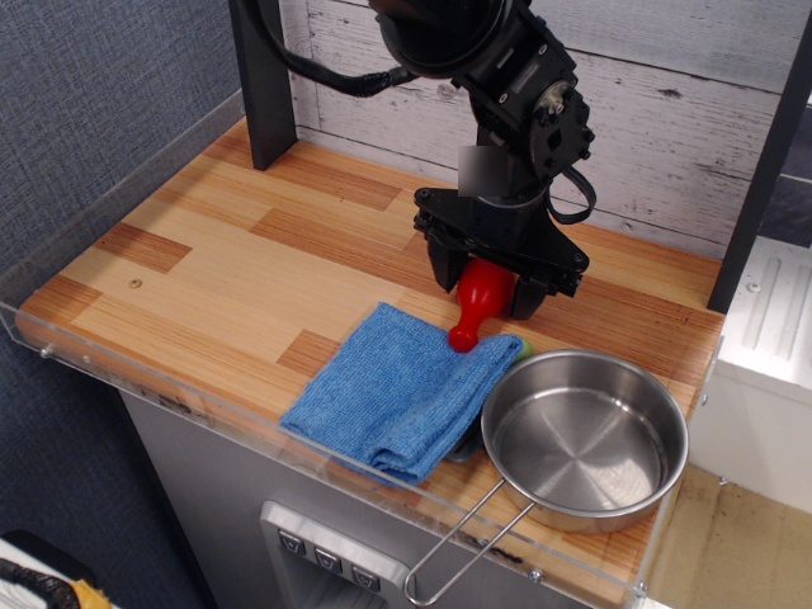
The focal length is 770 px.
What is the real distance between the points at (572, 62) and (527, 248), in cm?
12.2
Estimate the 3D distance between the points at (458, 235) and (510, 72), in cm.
15.7
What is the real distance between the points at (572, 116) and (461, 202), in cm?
10.7
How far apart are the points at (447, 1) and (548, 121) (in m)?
0.100
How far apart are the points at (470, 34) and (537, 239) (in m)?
0.186
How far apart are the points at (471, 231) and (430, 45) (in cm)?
17.6
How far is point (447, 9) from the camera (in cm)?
23.6
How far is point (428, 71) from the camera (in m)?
0.262
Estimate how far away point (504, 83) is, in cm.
29.2
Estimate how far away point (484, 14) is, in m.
0.242
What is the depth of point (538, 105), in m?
0.313
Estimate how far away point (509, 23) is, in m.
0.249
